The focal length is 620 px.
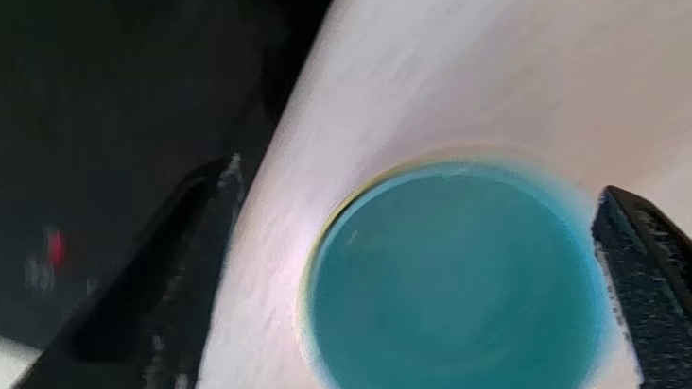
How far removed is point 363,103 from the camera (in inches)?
10.61

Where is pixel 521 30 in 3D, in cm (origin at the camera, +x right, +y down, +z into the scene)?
(7.7, -7.1, 26.8)

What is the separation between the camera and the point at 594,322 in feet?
0.761

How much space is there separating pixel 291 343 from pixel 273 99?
0.399 ft

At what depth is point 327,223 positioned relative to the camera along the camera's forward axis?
0.283 meters

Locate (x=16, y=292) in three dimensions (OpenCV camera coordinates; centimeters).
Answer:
(-14.7, 4.4, 27.9)

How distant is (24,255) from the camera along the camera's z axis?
0.274 m

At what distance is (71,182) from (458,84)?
0.565 ft

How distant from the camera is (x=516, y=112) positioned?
0.280 m

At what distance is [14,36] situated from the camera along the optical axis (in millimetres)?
246

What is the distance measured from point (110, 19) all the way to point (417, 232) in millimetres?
151

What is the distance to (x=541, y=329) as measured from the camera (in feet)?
0.829

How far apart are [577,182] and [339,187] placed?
0.376 feet

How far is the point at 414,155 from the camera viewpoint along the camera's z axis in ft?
0.912

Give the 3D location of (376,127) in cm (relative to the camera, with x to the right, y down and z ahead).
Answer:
(1.4, -2.9, 27.3)

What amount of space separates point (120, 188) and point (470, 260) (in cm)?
15.4

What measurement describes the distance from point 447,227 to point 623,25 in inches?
4.72

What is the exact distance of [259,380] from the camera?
0.309m
